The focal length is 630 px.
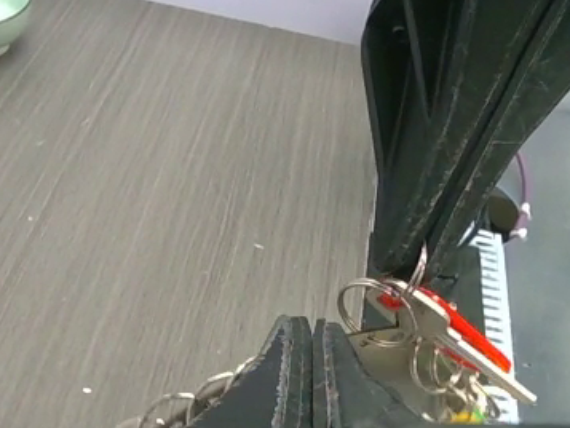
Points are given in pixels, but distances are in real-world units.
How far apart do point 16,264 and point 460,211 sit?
0.439m

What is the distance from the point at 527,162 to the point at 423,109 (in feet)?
1.854

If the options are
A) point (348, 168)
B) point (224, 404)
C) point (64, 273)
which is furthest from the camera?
point (348, 168)

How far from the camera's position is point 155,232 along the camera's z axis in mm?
541

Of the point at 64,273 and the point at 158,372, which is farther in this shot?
the point at 64,273

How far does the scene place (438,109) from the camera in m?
0.149

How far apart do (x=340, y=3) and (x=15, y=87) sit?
38.9 centimetres

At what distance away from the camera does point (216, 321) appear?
48.8 cm

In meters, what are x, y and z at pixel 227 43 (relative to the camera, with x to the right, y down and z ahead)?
(-0.066, -0.197, 0.748)

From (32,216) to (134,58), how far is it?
0.807ft

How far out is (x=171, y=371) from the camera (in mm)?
454

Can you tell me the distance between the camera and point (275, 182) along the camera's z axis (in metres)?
0.601

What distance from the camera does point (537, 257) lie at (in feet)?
1.884

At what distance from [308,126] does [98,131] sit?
20.9 cm

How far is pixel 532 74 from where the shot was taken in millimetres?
136

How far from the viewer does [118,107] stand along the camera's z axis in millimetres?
647

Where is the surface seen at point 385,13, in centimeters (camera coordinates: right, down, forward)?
(2.9, -5.7, 18.2)

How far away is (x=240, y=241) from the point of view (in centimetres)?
54.5

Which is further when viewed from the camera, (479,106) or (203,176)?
(203,176)

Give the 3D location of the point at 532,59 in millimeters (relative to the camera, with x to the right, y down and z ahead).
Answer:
(54, -34, 135)

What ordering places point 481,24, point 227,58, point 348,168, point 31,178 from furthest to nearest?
point 227,58 > point 348,168 > point 31,178 > point 481,24

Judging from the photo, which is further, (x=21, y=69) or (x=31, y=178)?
(x=21, y=69)

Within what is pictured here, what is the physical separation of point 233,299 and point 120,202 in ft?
0.464
